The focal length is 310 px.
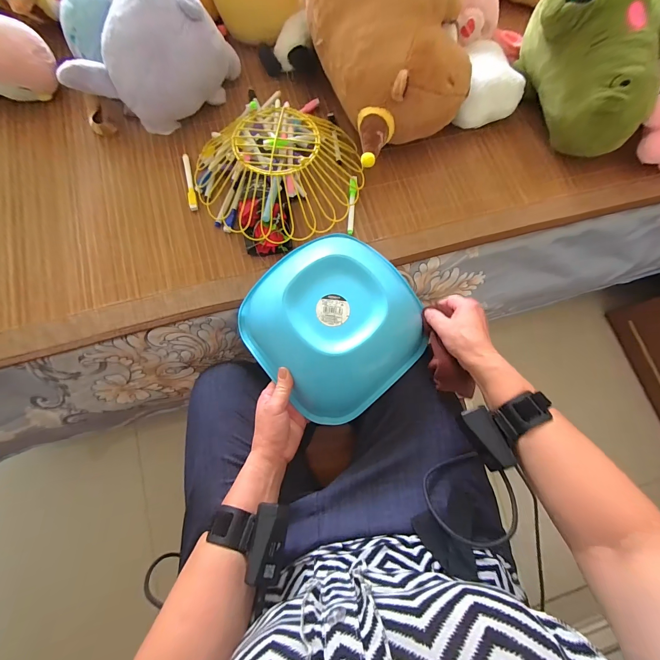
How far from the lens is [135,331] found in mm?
490

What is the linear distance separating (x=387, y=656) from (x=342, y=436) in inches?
14.44

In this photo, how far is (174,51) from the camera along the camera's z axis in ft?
1.568

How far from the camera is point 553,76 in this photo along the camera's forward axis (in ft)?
1.713

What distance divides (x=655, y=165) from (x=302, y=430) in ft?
2.600

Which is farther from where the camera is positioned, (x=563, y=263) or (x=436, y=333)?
(x=563, y=263)

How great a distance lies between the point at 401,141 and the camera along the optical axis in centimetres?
52.6

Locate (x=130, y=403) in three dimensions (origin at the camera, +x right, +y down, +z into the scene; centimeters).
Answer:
(-37.7, 14.0, 58.2)

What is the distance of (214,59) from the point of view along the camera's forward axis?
522 mm

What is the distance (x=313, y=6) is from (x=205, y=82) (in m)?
0.216

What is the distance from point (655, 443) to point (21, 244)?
1.709 meters

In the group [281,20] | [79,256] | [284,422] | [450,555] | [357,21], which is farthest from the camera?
[281,20]

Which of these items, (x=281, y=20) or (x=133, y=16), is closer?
(x=133, y=16)

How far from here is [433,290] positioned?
58.2 centimetres

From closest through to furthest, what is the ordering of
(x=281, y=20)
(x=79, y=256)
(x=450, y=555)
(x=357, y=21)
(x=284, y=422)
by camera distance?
(x=450, y=555)
(x=284, y=422)
(x=357, y=21)
(x=79, y=256)
(x=281, y=20)

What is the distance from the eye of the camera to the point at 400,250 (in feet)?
1.732

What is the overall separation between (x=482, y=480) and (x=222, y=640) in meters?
0.330

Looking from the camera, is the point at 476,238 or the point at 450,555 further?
the point at 476,238

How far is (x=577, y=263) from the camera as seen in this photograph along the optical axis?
646 millimetres

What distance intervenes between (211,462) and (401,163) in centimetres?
58.9

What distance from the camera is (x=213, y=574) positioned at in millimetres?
306

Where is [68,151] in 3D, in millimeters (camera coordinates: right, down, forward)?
(-479, -326, 564)

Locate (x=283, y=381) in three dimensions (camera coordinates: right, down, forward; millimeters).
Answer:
(-62, 68, 411)
